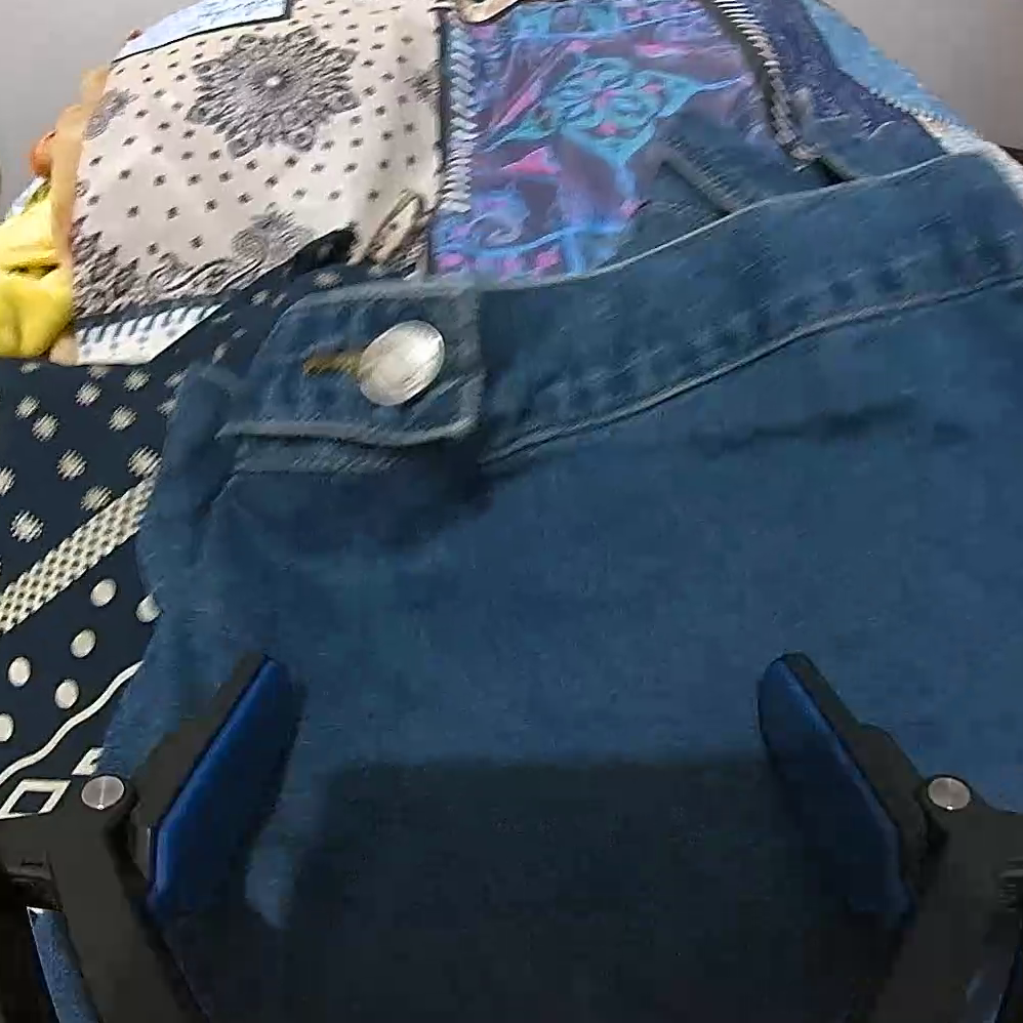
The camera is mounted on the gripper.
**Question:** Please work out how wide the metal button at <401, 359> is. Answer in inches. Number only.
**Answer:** 0.9

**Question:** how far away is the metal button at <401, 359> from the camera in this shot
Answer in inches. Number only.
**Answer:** 5.2

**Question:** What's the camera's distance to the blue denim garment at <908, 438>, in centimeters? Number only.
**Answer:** 13.4

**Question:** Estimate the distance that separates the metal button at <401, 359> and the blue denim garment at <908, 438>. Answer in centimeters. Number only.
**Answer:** 12.2

